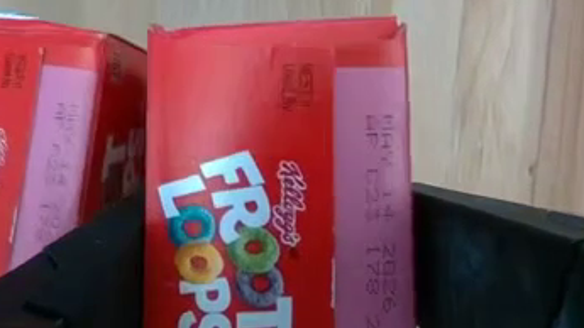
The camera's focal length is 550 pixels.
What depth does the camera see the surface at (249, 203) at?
around 8.6 cm
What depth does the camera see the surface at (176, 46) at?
around 8.5 cm
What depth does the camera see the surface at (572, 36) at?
around 36.6 cm
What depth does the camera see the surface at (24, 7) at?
around 22.4 cm
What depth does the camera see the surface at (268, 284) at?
around 8.5 cm
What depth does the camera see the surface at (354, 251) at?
around 8.8 cm
